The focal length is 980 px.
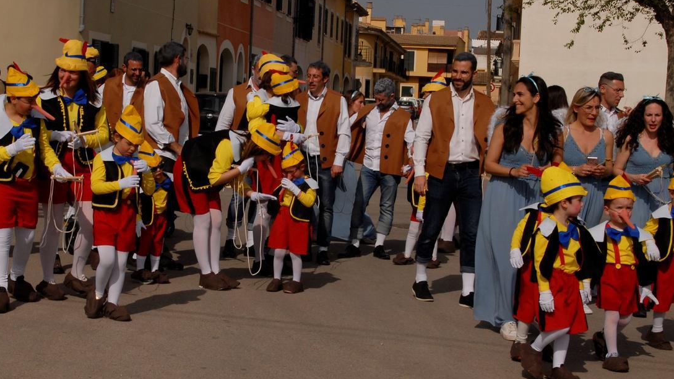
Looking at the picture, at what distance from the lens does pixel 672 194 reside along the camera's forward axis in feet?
24.1

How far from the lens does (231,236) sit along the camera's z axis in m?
10.5

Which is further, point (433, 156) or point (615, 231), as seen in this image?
point (433, 156)

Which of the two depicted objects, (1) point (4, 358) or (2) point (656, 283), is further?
(2) point (656, 283)

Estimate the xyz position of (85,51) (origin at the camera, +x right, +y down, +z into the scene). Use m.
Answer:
(-2.02, -1.10, 7.82)

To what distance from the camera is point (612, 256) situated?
21.7 feet

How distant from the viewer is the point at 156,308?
7654 millimetres

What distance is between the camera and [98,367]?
5.85m

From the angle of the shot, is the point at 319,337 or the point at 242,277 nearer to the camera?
the point at 319,337

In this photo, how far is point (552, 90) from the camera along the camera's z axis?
8.69m

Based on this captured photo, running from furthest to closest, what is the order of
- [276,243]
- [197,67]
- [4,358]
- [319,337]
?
[197,67] > [276,243] > [319,337] > [4,358]

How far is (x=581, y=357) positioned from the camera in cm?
691

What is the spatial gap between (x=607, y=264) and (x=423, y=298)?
224 cm

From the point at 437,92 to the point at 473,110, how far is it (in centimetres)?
35

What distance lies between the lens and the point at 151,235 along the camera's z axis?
8.67 metres

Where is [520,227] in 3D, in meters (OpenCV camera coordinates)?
(1.17, 0.24, 6.21)

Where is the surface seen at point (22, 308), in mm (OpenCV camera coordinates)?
(-2362, 895, 7328)

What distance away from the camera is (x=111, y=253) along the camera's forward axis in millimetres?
6987

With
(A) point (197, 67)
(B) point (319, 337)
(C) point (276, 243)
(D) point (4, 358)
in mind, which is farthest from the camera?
(A) point (197, 67)

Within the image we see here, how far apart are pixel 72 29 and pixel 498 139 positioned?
18122 mm

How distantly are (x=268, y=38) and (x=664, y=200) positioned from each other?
116 ft

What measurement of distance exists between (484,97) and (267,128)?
1.86 meters

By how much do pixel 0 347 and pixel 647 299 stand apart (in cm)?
451
